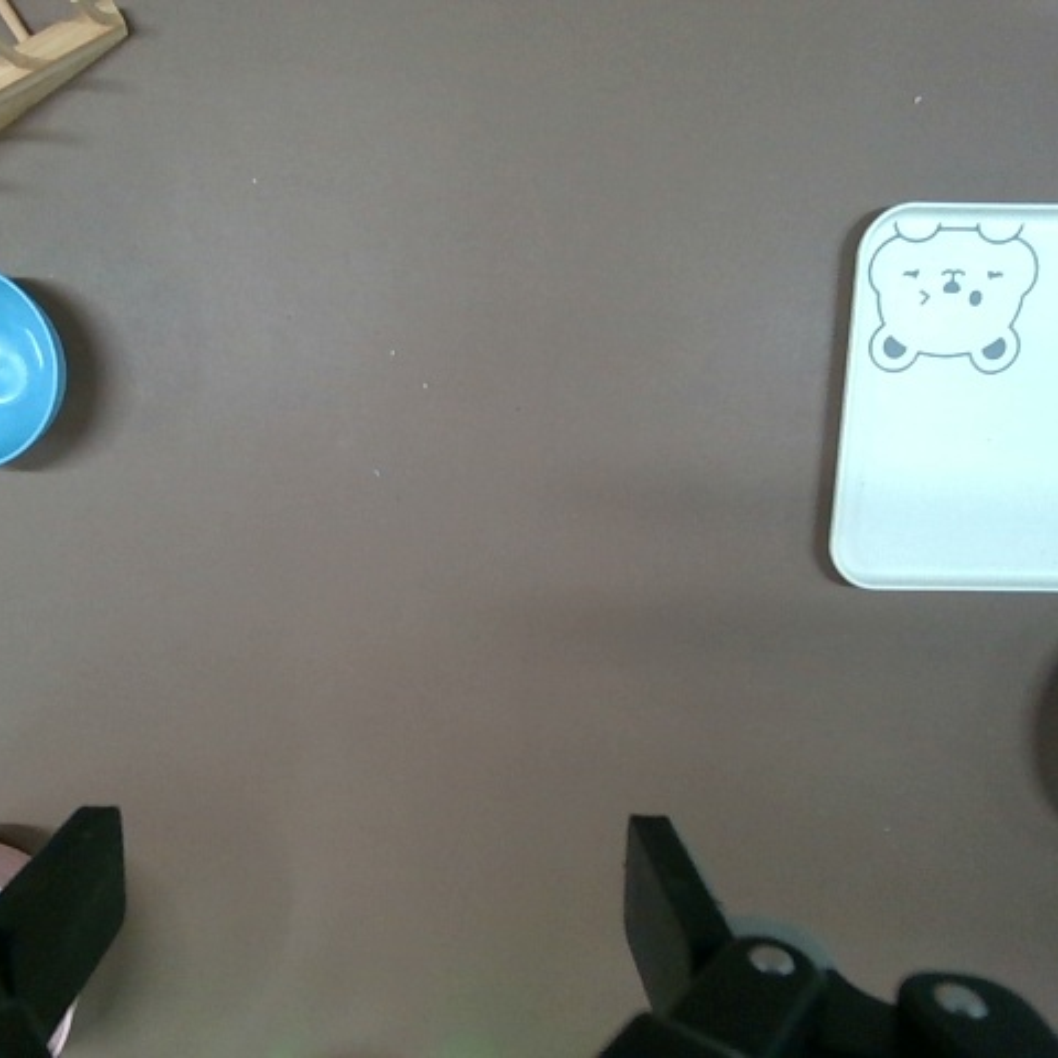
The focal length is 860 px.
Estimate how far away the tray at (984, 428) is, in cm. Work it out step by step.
Physical span ≈ 26.9 cm
Opposite edges: (979, 206), (979, 589)
Apparent span = 589 − 206 = 383 px
Depth = focal length × physical span ÷ apparent span = 860 × 26.9 ÷ 383 = 60.4 cm
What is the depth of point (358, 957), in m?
0.683
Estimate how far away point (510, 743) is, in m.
0.649
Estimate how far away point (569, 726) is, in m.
0.647
